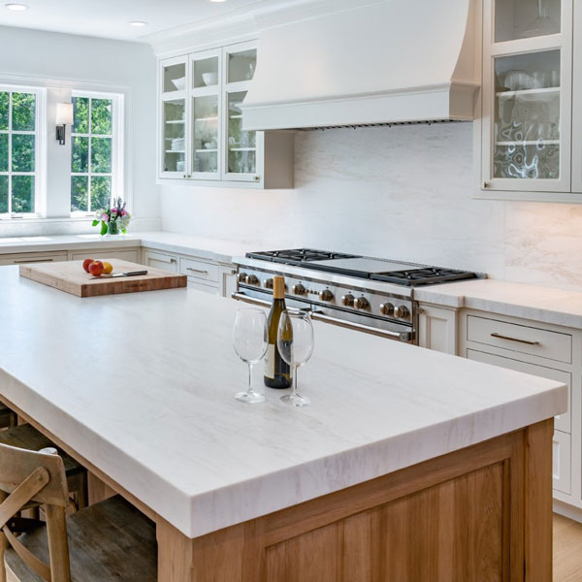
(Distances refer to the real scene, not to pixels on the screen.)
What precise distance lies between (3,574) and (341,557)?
0.83 meters

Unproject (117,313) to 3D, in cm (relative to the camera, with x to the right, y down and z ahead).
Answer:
(-65, 9, 268)

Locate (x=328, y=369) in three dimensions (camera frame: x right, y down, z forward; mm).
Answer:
(102, 212, 1956)

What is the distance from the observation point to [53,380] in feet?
5.91

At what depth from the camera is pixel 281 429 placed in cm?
147

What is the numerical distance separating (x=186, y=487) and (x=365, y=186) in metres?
3.55

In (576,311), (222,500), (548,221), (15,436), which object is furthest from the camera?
(548,221)

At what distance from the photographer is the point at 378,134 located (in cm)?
440

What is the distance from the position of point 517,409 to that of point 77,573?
3.39 feet

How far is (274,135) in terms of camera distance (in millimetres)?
4875

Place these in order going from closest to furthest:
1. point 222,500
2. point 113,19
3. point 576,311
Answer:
point 222,500
point 576,311
point 113,19

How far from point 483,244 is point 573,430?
1.22 m

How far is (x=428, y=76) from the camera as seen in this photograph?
11.5 ft

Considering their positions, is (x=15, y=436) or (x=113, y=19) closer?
(x=15, y=436)

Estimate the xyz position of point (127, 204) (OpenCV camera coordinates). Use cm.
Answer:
(-144, -76, 631)

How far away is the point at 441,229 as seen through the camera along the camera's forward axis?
4086mm

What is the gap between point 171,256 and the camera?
540 centimetres

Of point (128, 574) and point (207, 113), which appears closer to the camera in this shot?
point (128, 574)

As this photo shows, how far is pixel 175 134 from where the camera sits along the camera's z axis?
5.78 metres

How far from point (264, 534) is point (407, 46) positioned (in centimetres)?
295

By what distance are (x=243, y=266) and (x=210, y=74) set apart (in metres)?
1.61

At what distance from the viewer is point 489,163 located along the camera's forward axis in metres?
3.38

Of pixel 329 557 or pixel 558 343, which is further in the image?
pixel 558 343
